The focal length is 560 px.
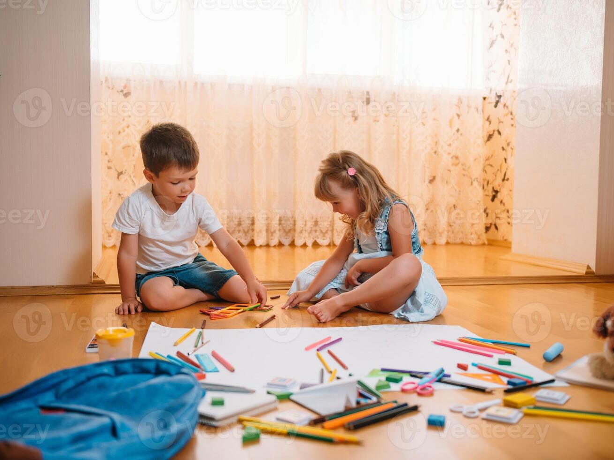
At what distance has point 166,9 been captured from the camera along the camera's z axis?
273 cm

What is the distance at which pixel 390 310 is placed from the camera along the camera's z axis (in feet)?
5.11

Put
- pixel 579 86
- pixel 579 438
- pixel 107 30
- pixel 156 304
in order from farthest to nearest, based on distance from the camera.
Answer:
1. pixel 107 30
2. pixel 579 86
3. pixel 156 304
4. pixel 579 438

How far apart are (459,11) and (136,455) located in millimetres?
3063

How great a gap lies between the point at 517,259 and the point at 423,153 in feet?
2.88

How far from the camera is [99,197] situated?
219 cm

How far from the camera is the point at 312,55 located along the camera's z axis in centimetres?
294

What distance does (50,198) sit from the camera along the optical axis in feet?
6.03

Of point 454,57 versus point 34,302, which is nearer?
point 34,302

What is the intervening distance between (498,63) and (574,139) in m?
1.08

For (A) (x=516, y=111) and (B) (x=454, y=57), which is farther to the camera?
(B) (x=454, y=57)

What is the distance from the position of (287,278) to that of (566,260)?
120cm

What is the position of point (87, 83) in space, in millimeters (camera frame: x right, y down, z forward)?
(-720, -479, 1838)

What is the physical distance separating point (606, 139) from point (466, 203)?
1173 mm

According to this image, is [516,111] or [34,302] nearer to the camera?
[34,302]

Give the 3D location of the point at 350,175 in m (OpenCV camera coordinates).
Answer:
(0.12, -0.15, 1.57)

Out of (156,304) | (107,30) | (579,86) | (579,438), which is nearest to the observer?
(579,438)

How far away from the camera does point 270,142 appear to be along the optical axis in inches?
116

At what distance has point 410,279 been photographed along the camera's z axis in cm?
147

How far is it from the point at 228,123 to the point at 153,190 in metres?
1.30

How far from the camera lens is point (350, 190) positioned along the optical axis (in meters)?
1.58

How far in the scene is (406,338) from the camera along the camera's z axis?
127cm

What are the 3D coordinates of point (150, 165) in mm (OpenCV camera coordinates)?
(-438, -181, 1565)
